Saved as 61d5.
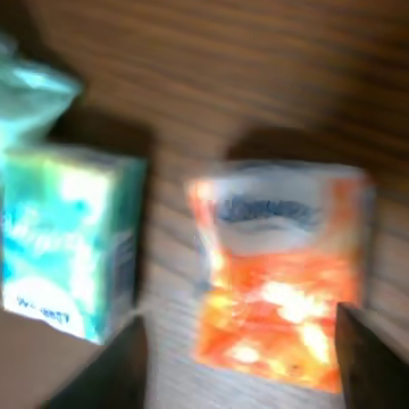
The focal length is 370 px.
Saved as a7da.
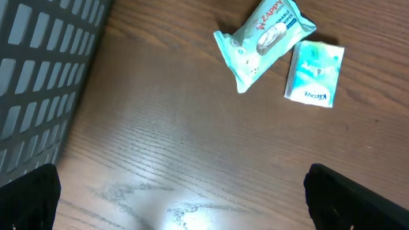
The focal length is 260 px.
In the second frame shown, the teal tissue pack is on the right.
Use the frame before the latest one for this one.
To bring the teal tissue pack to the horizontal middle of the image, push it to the right.
